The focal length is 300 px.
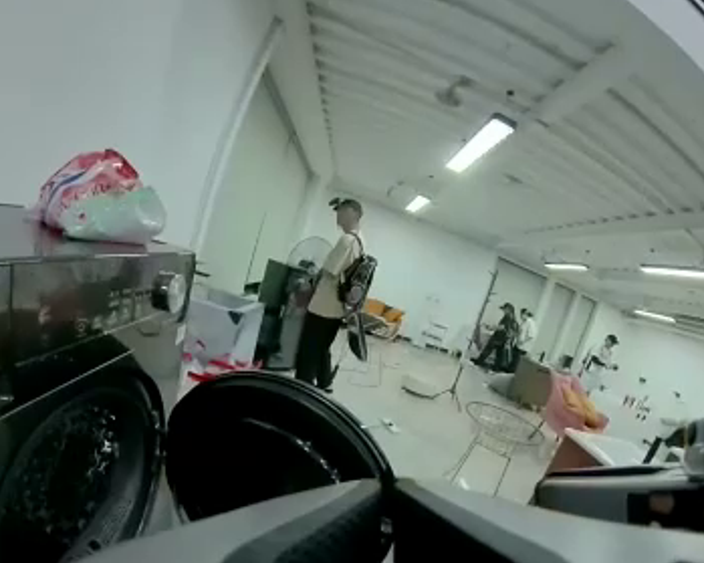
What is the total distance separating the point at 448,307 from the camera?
5333 millimetres

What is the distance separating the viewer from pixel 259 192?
3194mm

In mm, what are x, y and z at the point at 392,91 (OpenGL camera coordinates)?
(341, 1803, -2699)

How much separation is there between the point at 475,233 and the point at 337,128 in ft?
9.938

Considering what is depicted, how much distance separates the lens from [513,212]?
440.5 centimetres

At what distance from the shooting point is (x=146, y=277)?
0.390 metres

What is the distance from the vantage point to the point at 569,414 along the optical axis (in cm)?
236.4

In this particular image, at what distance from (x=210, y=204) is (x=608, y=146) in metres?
3.046

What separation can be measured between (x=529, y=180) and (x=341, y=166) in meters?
3.124

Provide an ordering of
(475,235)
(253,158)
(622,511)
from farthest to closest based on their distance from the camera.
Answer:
1. (475,235)
2. (253,158)
3. (622,511)

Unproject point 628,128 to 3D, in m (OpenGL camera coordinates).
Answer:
(1.957, 1.232, -1.645)

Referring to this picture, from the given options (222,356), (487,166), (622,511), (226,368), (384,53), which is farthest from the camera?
(487,166)

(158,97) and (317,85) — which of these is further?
(317,85)

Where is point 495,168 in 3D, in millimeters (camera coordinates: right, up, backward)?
(1664, 1400, -3362)

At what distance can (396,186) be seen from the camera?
5.192 metres

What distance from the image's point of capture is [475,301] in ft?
17.249

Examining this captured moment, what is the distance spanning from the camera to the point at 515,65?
1745 mm

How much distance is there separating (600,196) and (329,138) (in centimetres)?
353.8

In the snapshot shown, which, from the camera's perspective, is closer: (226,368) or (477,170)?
(226,368)

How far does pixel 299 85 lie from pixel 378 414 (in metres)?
3.178

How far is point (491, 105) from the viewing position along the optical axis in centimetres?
229.6

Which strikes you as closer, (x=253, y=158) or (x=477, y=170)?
(x=253, y=158)

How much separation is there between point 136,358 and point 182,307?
0.481ft
